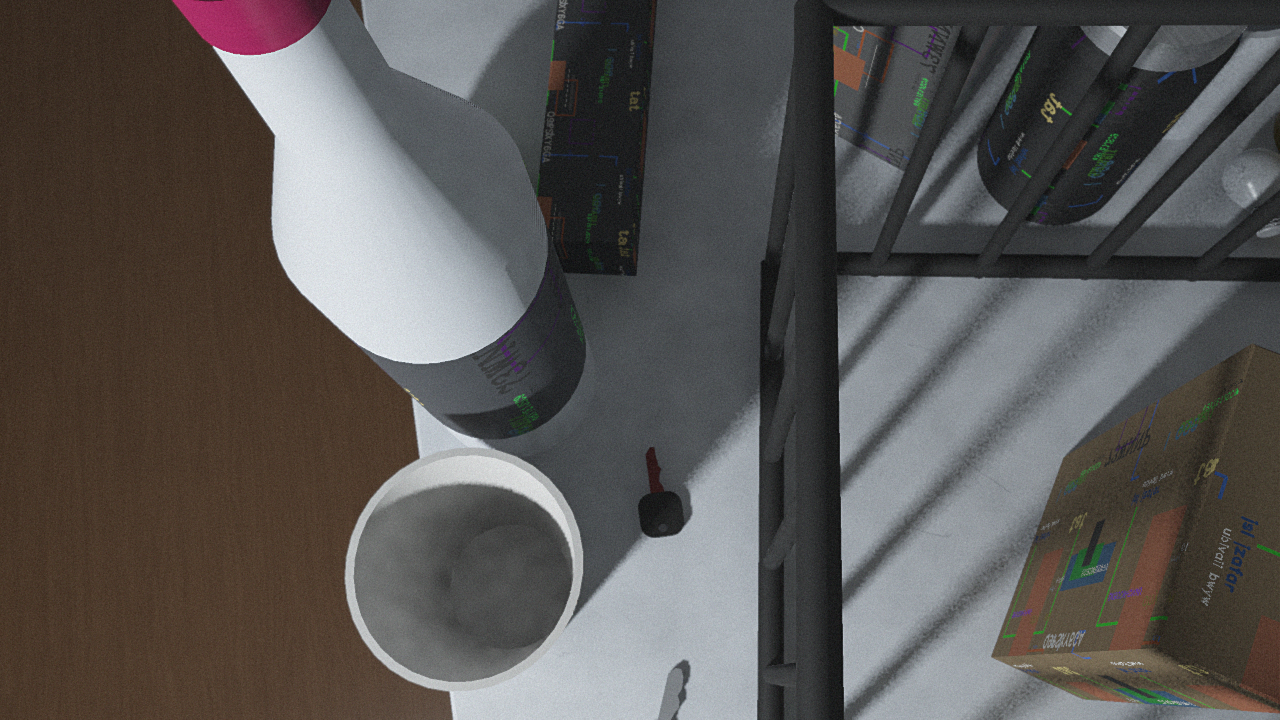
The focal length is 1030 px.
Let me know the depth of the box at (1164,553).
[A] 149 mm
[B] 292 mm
B
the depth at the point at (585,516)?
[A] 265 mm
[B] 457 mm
B
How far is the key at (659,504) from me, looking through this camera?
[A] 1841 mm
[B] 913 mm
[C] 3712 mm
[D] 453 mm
D
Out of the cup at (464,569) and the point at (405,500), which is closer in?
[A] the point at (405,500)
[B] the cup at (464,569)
A
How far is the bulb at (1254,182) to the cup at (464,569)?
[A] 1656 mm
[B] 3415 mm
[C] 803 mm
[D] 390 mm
D
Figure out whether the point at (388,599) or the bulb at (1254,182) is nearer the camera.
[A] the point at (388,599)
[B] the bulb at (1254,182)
A
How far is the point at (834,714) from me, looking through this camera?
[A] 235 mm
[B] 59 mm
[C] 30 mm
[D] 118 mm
A
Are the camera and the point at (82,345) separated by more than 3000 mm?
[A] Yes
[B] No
B
